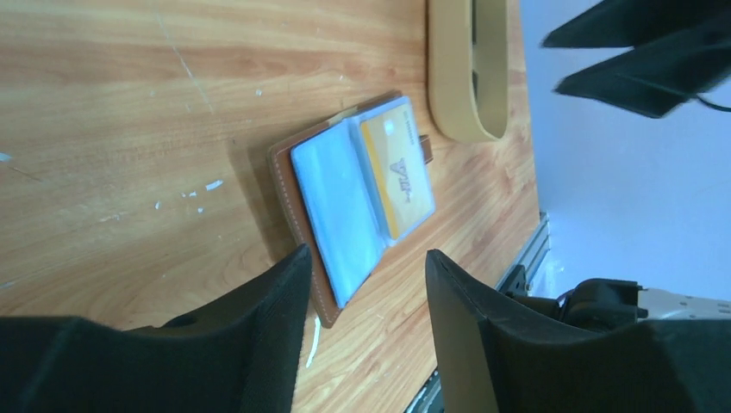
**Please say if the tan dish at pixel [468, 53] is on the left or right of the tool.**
right

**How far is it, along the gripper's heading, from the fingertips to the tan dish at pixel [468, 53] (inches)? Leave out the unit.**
8.0

